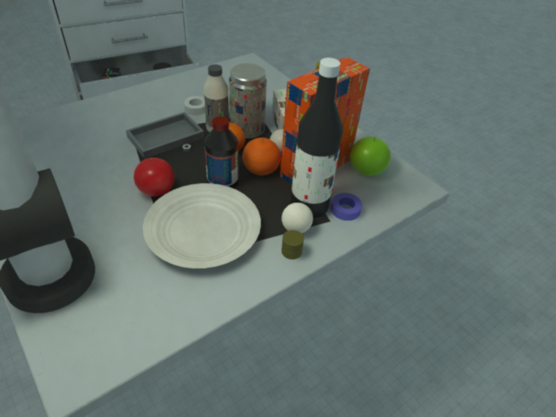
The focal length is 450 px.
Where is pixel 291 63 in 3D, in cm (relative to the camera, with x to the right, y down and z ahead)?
(8.3, -89.2, 279.6)

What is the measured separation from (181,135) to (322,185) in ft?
1.279

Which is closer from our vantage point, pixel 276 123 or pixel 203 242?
pixel 203 242

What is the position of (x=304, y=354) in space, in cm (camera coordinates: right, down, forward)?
(8.4, 46.1, 143.0)

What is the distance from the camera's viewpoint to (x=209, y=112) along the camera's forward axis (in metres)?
1.016

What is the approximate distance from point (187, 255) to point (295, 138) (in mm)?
294

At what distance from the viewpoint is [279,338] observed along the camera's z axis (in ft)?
4.812

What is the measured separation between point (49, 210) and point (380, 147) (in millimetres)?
616

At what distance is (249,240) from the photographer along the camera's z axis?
0.798 meters

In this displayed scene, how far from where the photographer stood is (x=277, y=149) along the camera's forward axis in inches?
36.35

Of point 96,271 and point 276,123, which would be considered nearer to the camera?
point 96,271

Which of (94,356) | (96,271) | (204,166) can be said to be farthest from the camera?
(204,166)

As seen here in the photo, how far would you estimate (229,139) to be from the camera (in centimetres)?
84.1

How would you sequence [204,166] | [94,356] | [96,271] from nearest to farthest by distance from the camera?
[94,356]
[96,271]
[204,166]

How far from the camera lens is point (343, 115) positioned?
0.881 metres

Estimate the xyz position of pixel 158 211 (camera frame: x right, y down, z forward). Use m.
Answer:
(-0.221, 0.006, 0.838)

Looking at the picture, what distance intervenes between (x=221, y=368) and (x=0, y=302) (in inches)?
30.50

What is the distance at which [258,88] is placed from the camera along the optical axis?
3.132 ft

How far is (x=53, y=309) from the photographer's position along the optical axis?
0.695 metres

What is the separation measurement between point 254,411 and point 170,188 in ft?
2.446

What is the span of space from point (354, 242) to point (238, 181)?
0.876ft

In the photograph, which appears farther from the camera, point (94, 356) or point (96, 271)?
point (96, 271)

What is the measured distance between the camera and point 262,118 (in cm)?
101.9
